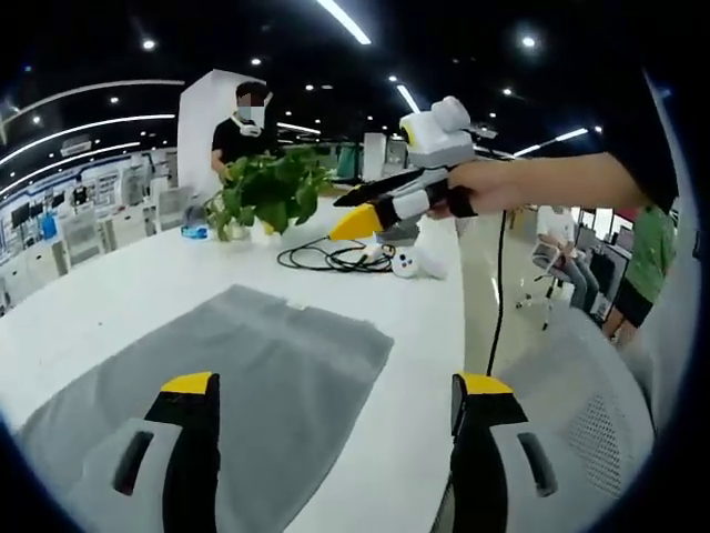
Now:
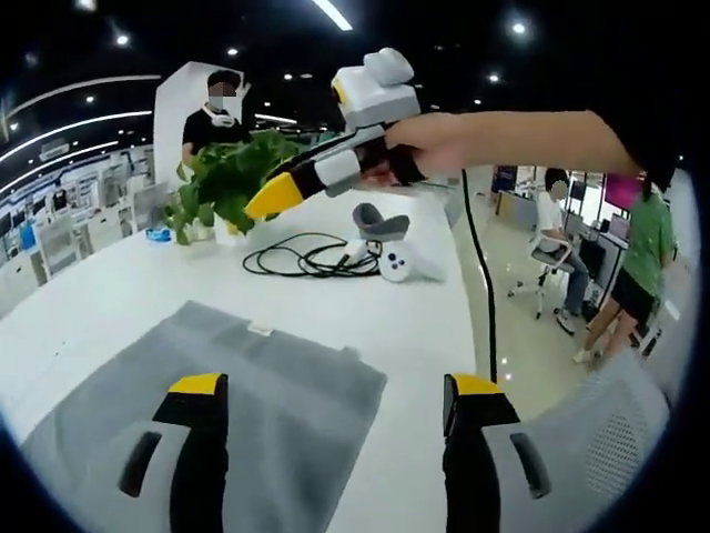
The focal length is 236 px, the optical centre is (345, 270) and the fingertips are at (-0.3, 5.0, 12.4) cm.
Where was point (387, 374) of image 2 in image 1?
[394, 339]
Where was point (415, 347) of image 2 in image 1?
[417, 324]
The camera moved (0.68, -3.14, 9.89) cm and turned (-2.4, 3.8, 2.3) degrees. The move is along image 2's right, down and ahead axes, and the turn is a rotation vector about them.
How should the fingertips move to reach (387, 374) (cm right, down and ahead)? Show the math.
Same point in image 1: (394, 339)
Lens distortion: too large to triangulate
Depth by eye ≈ 24.8 cm
Right of the camera ≈ 4.7 cm
Down from the camera ≈ 11.9 cm
From the fingertips = (right, down, depth) - fingertips = (4.7, 11.9, 24.8) - (-0.3, 5.0, 12.4) = (5.0, 6.9, 12.4) cm
If I closed now, would that point be between the fingertips? no
